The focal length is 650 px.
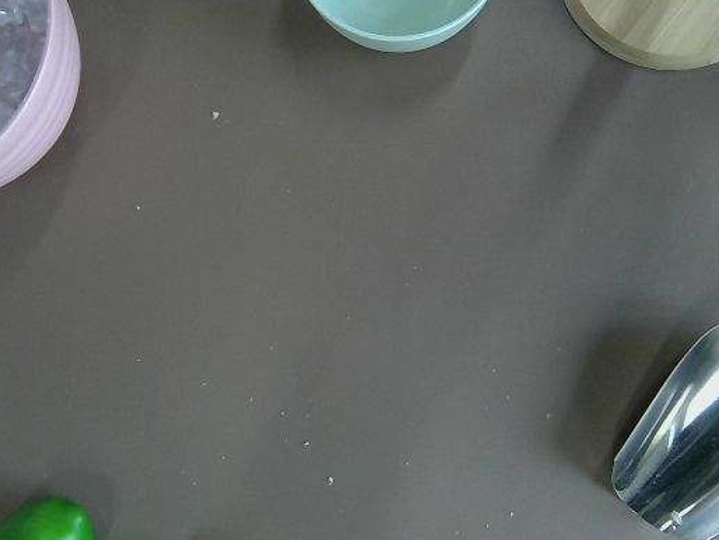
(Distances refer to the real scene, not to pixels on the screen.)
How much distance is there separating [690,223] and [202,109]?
334 millimetres

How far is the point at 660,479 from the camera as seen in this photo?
375 mm

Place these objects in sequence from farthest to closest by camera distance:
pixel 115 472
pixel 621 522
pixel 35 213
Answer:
1. pixel 35 213
2. pixel 115 472
3. pixel 621 522

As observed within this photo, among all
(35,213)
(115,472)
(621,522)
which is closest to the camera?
(621,522)

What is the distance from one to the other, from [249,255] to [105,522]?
0.191 m

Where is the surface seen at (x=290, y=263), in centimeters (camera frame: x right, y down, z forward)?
(-4.6, -0.4, 42.9)

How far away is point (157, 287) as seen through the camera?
43.6cm

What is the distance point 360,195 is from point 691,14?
0.818 feet

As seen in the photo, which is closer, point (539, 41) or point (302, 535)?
point (302, 535)

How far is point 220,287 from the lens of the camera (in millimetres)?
432

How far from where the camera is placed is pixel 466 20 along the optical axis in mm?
387

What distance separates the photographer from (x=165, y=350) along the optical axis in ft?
1.410

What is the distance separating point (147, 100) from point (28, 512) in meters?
0.273

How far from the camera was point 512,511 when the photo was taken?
1.294ft

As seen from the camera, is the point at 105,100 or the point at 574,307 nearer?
the point at 574,307

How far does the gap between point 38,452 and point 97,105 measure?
0.235 m

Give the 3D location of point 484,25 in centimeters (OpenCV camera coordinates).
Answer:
(8.6, -16.8, 43.9)

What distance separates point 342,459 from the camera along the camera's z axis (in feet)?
1.342

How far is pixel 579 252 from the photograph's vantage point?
0.411 m

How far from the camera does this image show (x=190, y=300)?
1.420ft

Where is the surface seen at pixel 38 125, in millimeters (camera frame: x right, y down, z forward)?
(-185, -84, 381)

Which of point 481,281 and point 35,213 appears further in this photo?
point 35,213

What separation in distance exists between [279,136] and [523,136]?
165mm
